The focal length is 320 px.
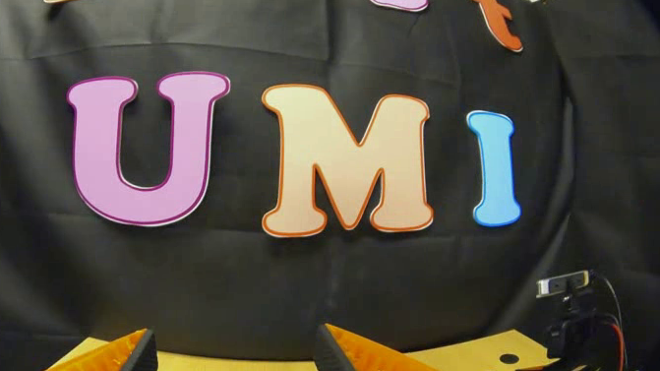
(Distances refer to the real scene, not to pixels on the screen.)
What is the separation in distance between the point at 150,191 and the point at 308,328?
0.41m

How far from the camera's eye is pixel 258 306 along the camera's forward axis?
518 millimetres

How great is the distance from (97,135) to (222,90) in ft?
0.83

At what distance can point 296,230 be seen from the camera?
0.53 meters

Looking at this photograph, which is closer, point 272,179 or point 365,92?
point 272,179

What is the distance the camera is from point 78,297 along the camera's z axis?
424 millimetres

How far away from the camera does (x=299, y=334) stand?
542 millimetres

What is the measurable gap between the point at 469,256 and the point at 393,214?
0.727ft

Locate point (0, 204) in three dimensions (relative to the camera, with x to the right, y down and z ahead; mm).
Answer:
(-654, 38, 371)

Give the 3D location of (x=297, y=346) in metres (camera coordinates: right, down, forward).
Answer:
(-0.043, 0.357, 0.543)

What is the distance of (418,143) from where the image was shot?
23.98 inches

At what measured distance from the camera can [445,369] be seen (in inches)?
20.27

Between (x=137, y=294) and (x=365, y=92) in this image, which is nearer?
(x=137, y=294)

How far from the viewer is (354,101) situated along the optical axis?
597 millimetres

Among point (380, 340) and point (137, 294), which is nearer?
point (137, 294)

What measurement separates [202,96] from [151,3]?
0.34 meters

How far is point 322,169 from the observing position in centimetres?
55.0

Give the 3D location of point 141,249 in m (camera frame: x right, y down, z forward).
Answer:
(-0.321, 0.128, 0.461)

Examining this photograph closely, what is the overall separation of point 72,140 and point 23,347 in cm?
55.2

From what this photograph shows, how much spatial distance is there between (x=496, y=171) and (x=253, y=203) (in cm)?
53.3

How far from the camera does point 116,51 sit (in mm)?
484
